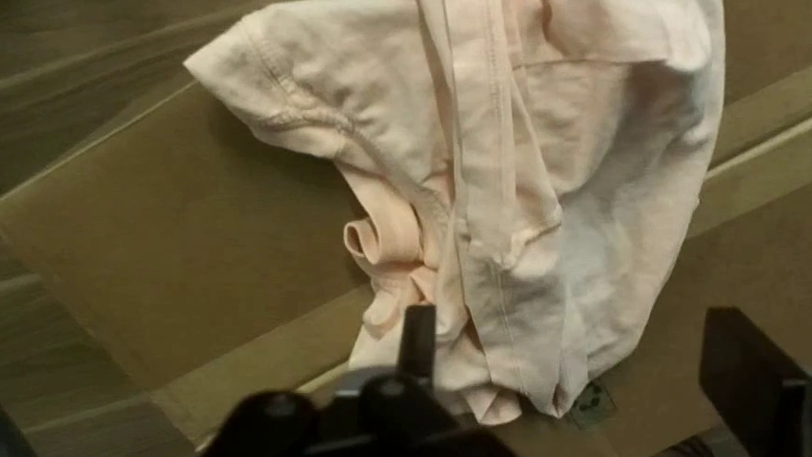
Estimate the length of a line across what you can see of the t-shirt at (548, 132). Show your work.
Physical span ≈ 20.9 cm
Edge pixels: (344, 243), (725, 37)
Apparent span = √((725 − 344)² + (243 − 37)²) = 433 px
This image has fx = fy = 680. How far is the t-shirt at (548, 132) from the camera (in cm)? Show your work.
Distance from the camera = focal length × physical span / apparent span = 680 × 20.9 / 433 = 32.8 cm
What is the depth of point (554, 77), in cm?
29.6
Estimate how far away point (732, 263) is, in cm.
40.7
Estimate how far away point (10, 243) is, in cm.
36.0
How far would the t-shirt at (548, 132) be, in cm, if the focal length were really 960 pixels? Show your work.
Distance from the camera = focal length × physical span / apparent span = 960 × 20.9 / 433 = 46.3 cm
